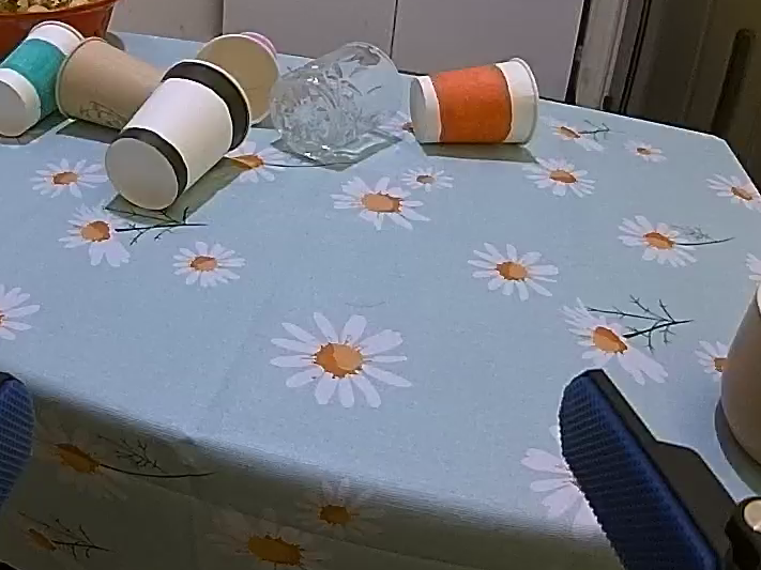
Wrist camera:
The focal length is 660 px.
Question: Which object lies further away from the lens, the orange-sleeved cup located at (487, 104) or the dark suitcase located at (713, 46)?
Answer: The dark suitcase is further.

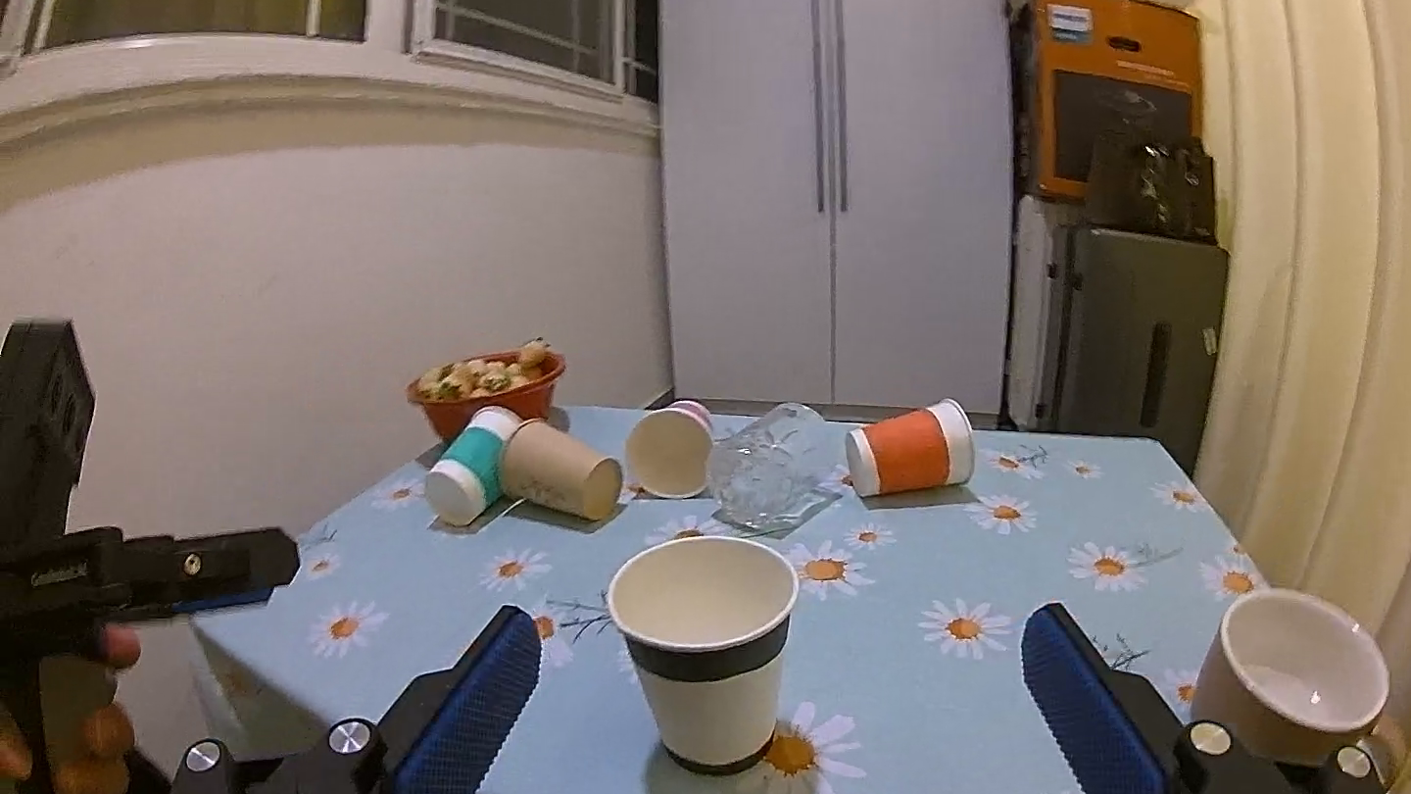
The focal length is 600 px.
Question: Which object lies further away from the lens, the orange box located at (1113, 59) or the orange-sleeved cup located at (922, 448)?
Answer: The orange box is further.

